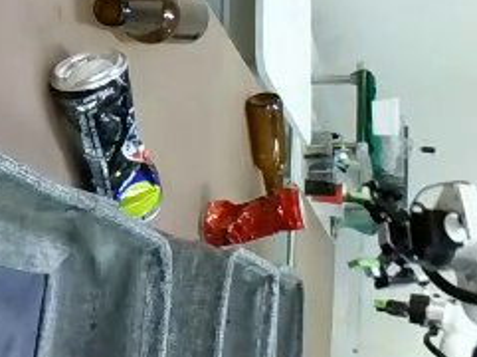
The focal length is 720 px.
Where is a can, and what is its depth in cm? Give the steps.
Pixel: (90, 82)
Edges: (76, 148), (137, 130)
Span in the image = √((137 - 76)² + (148 - 130)²) = 64 px
Physical span ≈ 4.5 cm
Depth = focal length · physical span / span in the image = 720 · 4.5 / 64 = 50.6 cm
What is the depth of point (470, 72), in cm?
346.3
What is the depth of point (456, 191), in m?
0.916
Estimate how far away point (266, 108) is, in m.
1.056
